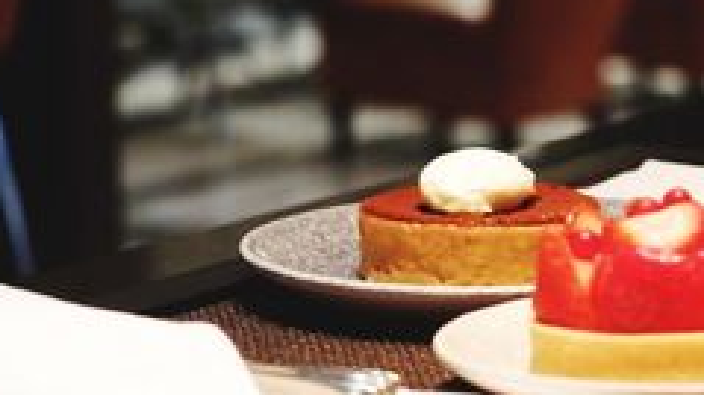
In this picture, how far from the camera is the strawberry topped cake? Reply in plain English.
Roughly 1.18 m.
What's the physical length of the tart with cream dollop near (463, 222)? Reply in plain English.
I make the tart with cream dollop near (463, 222) about 0.07 m.
